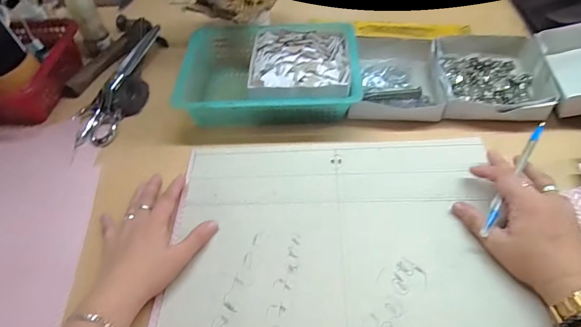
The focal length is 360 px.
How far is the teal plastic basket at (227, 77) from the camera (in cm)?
53.3
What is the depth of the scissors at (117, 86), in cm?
56.5
